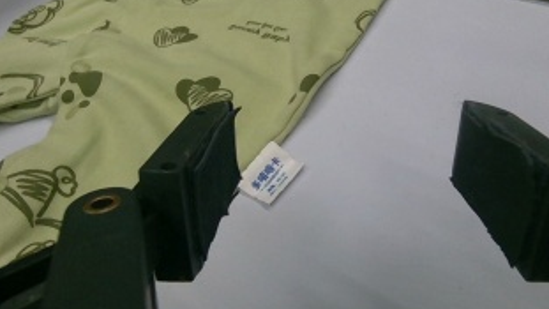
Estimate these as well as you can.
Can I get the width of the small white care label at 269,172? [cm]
2.5 cm.
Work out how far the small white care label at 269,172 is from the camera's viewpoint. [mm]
169 mm.
